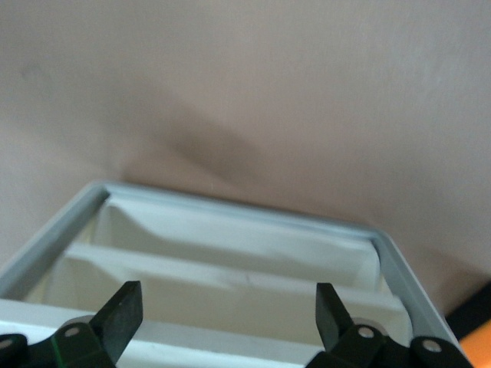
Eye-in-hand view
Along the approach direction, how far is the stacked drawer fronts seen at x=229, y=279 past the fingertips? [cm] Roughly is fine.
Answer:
Something like 5 centimeters.
